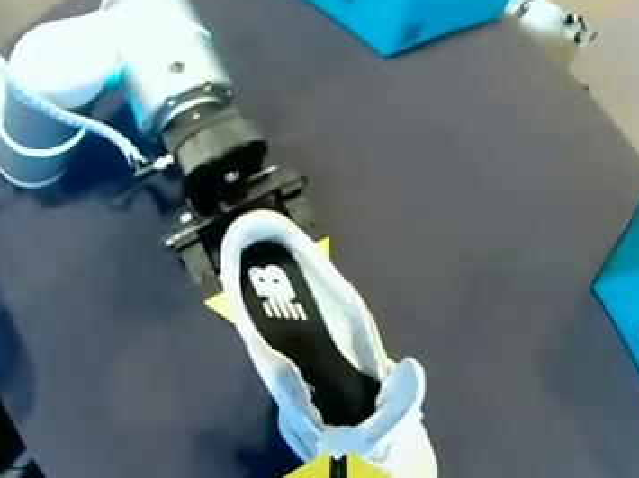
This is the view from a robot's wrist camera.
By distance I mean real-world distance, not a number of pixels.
**Question:** how far apart point x=431, y=87 and point x=90, y=329
**Answer:** roughly 0.501 meters

**Question:** how far apart point x=436, y=306 and point x=620, y=424
**Answer:** roughly 0.322 meters

**Question:** how far apart point x=501, y=455 and point x=288, y=117
**Answer:** roughly 0.448 meters

**Question:** Distance of point x=431, y=87 from the lens?
**Answer:** roughly 0.470 meters

**Question:** Camera-to-point x=90, y=329 range?
**Answer:** roughly 0.332 meters

**Question:** Need depth of point x=620, y=424 from the camera.
**Answer:** roughly 0.337 meters

**Question:** Is it the case that point x=288, y=117 lies farther from the camera than point x=197, y=335? Answer yes or no.
**Answer:** yes

